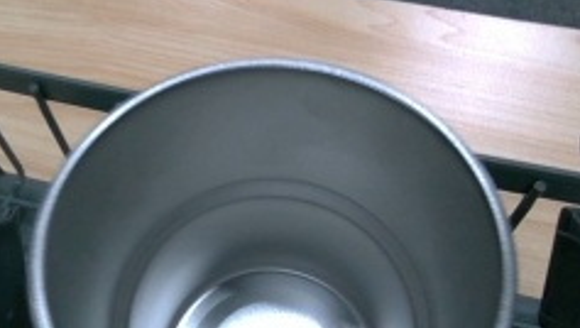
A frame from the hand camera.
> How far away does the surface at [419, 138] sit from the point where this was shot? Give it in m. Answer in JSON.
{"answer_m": 0.105}
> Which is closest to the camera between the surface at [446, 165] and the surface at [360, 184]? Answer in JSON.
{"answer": "surface at [446, 165]"}
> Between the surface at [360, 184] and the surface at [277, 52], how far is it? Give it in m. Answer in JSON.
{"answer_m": 0.191}
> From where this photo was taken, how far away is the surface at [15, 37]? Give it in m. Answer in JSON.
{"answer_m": 0.307}
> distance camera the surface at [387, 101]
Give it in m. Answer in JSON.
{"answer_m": 0.106}
